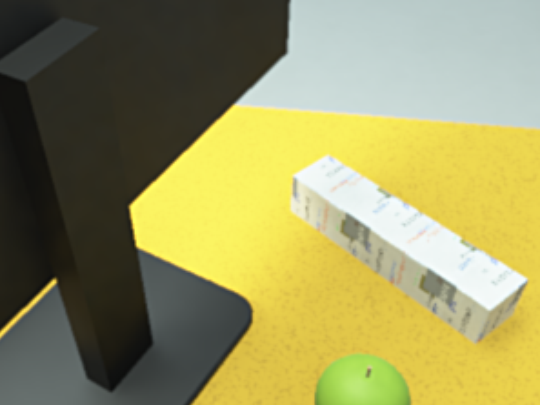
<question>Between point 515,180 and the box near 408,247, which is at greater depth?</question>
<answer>point 515,180</answer>
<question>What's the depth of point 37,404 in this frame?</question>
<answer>18.9 in</answer>
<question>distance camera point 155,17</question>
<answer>17.0 in</answer>
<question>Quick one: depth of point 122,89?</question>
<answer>16.7 in</answer>
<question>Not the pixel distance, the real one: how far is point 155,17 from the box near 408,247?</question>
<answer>10.7 in</answer>
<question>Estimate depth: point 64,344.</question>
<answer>20.6 in</answer>
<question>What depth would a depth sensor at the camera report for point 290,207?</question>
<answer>26.1 in</answer>
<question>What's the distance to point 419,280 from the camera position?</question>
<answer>22.2 in</answer>
